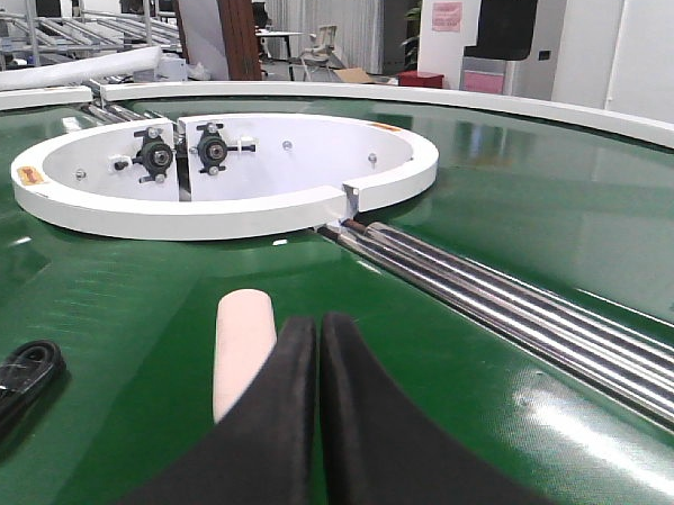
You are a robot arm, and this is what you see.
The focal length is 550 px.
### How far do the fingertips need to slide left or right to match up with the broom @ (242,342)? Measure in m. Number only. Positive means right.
-0.042

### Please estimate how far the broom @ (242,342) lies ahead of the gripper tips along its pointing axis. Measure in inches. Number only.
7.6

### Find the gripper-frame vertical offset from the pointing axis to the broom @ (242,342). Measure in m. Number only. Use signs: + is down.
0.126

